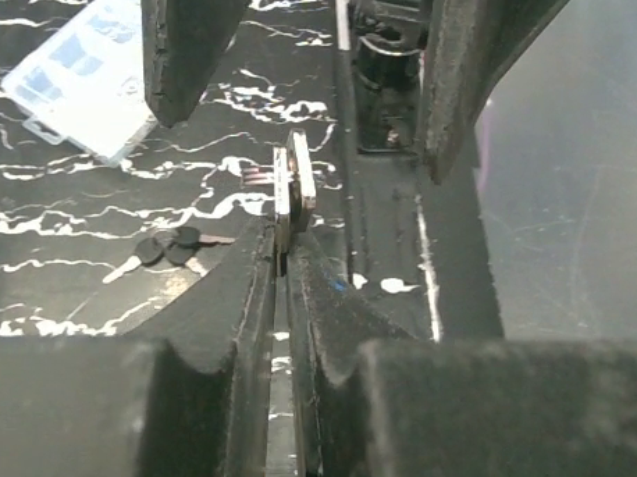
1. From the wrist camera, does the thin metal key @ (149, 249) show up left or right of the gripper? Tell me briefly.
Left, I think.
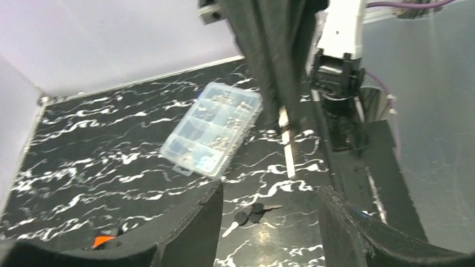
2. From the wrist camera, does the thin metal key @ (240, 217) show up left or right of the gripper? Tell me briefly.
Left, I think.
